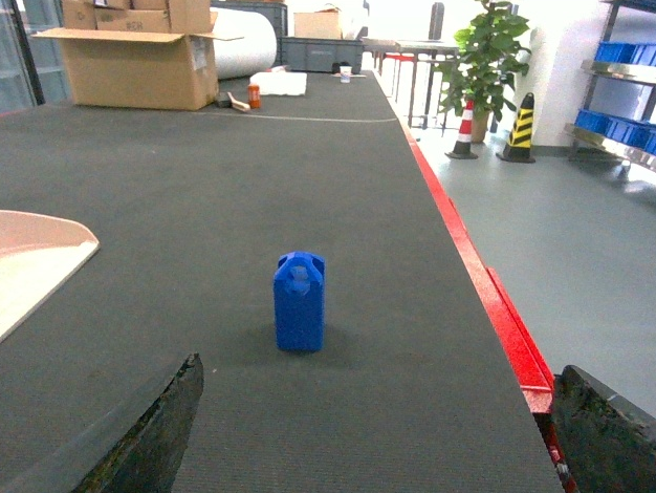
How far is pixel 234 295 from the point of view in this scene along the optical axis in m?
0.500

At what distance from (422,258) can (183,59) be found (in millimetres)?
1240

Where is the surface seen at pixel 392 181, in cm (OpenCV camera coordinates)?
(13.8, -13.8, 89.9)

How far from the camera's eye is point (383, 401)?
1.175 feet

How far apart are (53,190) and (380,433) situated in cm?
77.2

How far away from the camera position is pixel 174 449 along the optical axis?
87 mm

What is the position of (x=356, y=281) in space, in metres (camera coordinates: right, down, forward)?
(0.037, 0.045, 0.536)

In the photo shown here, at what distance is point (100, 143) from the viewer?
1107 millimetres

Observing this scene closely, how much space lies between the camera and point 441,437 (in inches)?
12.85

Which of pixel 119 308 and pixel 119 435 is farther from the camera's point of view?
pixel 119 308

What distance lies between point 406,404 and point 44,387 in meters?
0.316

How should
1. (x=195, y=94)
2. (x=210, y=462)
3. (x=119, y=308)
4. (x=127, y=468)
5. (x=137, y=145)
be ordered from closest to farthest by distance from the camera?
(x=127, y=468) < (x=210, y=462) < (x=119, y=308) < (x=137, y=145) < (x=195, y=94)

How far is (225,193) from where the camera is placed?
2.666 ft

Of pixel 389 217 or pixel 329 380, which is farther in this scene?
pixel 389 217

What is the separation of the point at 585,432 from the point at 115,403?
14.52 inches

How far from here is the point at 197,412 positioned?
1.131 ft

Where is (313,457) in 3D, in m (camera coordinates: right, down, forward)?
(-0.010, 0.158, 0.311)

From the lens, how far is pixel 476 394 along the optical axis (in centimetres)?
36.6

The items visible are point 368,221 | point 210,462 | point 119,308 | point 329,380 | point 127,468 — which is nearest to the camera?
point 127,468

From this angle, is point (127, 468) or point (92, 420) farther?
point (92, 420)

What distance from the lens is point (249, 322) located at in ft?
1.483

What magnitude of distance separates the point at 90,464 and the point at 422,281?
0.501 meters

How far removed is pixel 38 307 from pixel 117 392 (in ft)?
0.613
